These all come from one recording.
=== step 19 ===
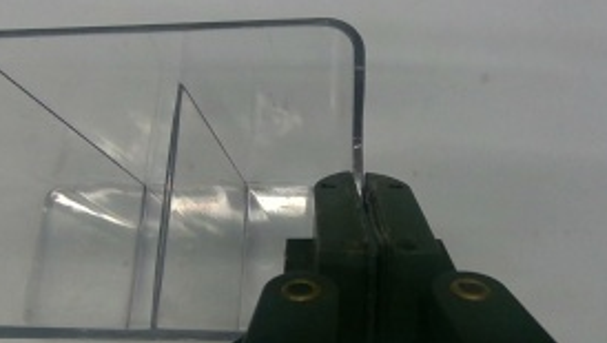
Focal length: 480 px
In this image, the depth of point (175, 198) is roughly 0.187 m.
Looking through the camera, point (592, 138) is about 0.192 m away.
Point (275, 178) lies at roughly 0.185 m from the camera.
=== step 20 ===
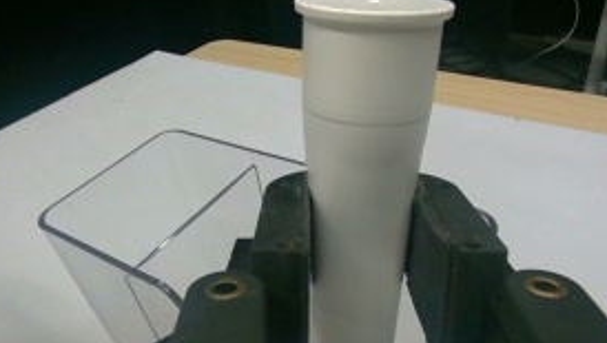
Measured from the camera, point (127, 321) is 0.154 m away.
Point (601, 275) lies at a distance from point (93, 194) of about 0.229 m.
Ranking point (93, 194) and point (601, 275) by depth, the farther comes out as point (601, 275).
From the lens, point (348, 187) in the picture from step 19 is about 0.100 m away.
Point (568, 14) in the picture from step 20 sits 1.560 m from the camera.
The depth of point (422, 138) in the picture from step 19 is 0.197 m.
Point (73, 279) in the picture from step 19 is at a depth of 0.188 m.
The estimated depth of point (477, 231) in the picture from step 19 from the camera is 0.185 m.
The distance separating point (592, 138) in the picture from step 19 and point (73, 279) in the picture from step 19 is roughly 0.214 m.
